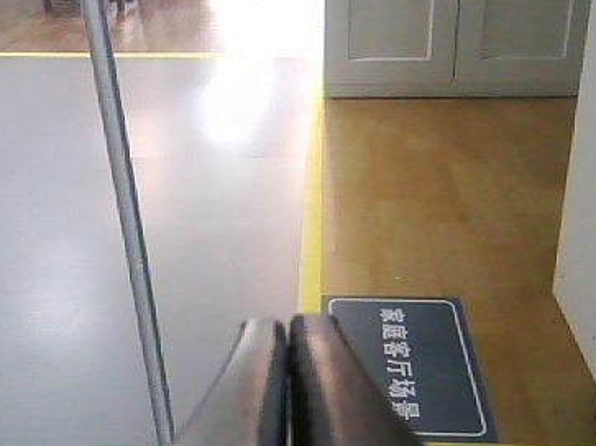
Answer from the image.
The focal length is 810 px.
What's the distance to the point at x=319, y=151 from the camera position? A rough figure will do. It's about 8 ft away.
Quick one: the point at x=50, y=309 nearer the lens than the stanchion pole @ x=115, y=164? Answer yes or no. No
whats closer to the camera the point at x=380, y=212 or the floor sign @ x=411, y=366 The floor sign @ x=411, y=366.
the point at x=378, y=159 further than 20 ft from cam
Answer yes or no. No
